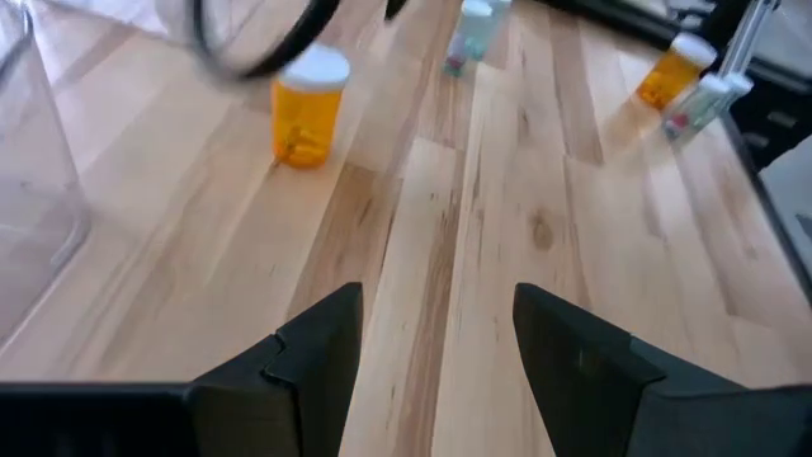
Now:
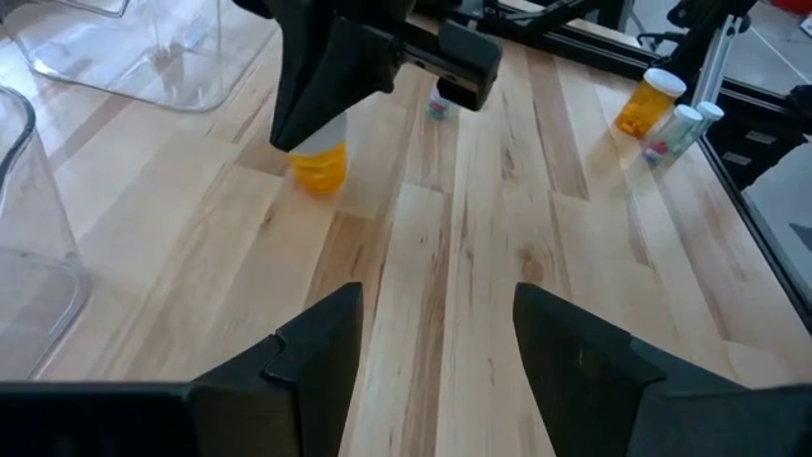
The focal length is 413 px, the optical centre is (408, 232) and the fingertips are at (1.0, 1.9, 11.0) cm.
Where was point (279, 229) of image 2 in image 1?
[287, 175]
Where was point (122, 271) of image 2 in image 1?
[124, 206]
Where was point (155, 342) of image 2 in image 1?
[158, 279]
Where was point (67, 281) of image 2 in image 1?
[68, 213]
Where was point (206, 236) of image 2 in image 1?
[212, 177]
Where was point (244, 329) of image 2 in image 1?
[247, 273]
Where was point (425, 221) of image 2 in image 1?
[437, 177]
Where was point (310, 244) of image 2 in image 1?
[318, 193]
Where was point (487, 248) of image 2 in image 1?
[499, 208]
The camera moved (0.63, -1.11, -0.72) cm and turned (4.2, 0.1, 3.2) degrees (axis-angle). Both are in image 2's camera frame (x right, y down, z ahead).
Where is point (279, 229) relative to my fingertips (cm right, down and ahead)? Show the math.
Match in image 1: (287, 175)
Lens distortion: small
With the camera's turn undone = (287, 175) rotated by (-4.2, -0.1, -3.2) degrees = (285, 212)
Parallax in y = 212 - 229 = -17 px
Pixels from centre = 212 - 232 = -20 px
Depth = (focal length * move down - pixels from centre * move ahead) / parallax = (413 * (-1.11) - (-20) * (-0.72)) / (-17) = (-458.43 - 14.4) / (-17) = -472.83 / (-17) = 27.8 cm
Right of the camera = (x - centre x) * depth / focal length = (279 - 408) * 27.8 / 413 = -8.7 cm
Down from the camera = (y - centre y) * depth / focal length = (229 - 232) * 27.8 / 413 = -0.2 cm
From the fingertips = (right, down, depth) - fingertips = (-8.7, -0.2, 27.8) - (1.0, 1.9, 11.0) = (-9.7, -2.1, 16.8) cm
If I closed now, would that point be between the fingertips? no
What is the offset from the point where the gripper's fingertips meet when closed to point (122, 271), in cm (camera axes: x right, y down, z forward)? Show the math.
Match in image 1: (124, 206)
Lens distortion: small
With the camera's turn undone = (124, 206) rotated by (-4.2, -0.1, -3.2) degrees = (123, 252)
Parallax in y = 252 - 271 = -19 px
Pixels from centre = 252 - 232 = 20 px
Depth = (focal length * move down - pixels from centre * move ahead) / parallax = (413 * (-1.11) - 20 * (-0.72)) / (-19) = (-458.43 - (-14.4)) / (-19) = -444.03 / (-19) = 23.4 cm
Right of the camera ≈ -16.5 cm
Down from the camera ≈ 2.2 cm
From the fingertips = (right, down, depth) - fingertips = (-16.5, 2.2, 23.4) - (1.0, 1.9, 11.0) = (-17.5, 0.3, 12.4) cm
If I closed now, would that point be between the fingertips? no
